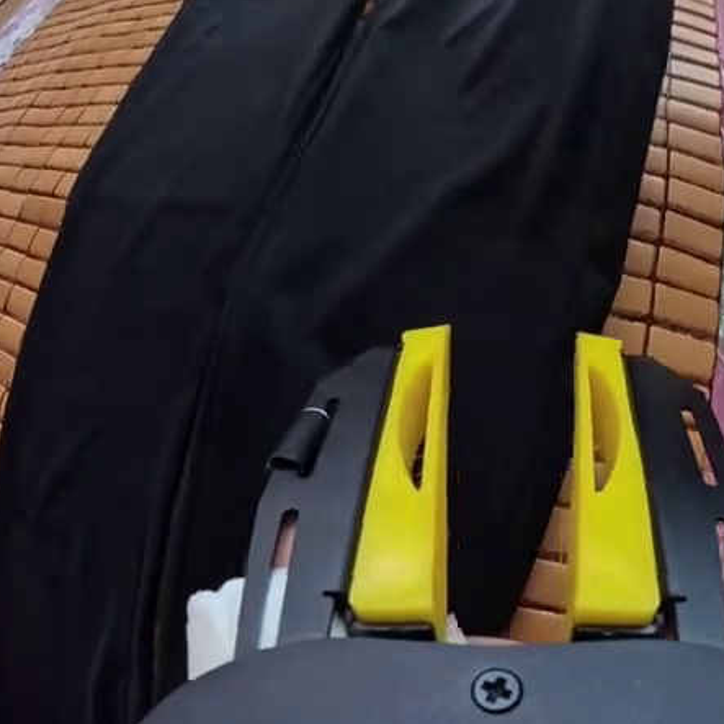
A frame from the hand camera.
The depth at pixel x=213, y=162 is 28.6 centimeters.
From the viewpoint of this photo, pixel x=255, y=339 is 24.3 centimeters away.
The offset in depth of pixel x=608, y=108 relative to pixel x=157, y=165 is -8.9 centimeters.
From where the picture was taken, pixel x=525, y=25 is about 23.6 centimeters away.
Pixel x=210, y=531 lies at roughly 23.0 centimeters from the camera.
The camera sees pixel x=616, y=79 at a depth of 21.1 centimeters.
